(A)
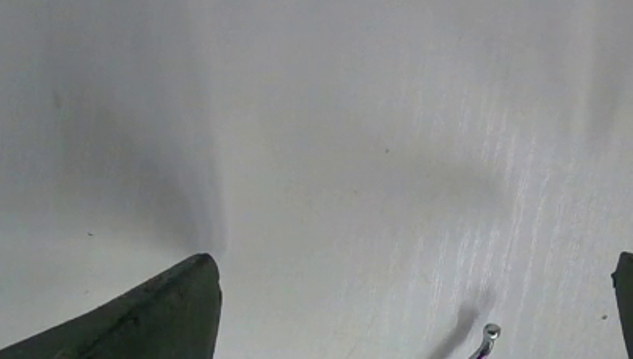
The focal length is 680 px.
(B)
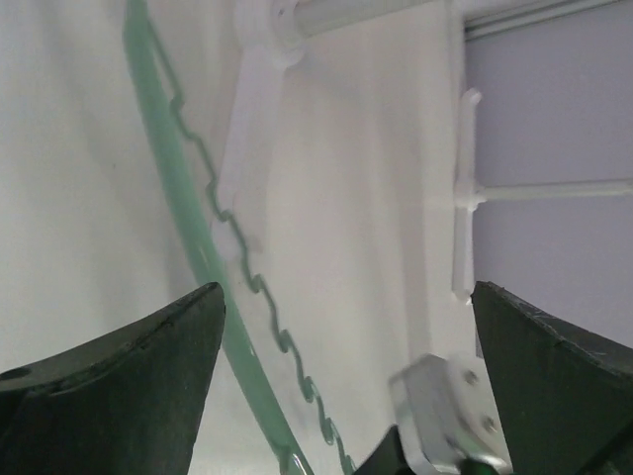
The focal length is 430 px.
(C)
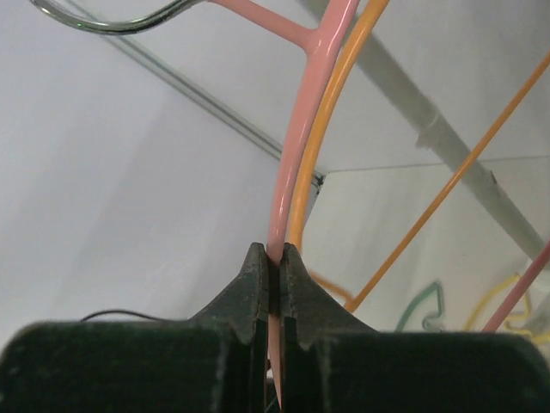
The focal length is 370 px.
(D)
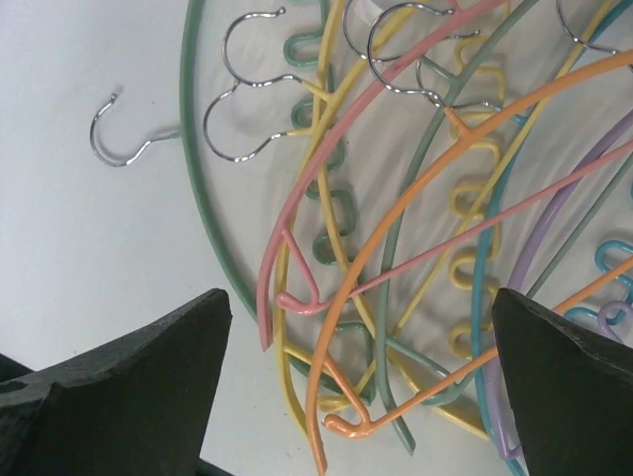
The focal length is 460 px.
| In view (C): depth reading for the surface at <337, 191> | 0.939 m |
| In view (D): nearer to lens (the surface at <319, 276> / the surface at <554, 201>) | The surface at <554, 201> |
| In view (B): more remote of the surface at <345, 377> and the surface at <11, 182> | The surface at <345, 377> |
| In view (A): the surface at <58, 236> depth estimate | 0.159 m |
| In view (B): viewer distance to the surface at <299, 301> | 0.383 m |
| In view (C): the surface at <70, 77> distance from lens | 0.751 m |
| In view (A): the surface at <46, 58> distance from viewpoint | 0.150 m |
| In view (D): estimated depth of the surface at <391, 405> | 0.306 m |
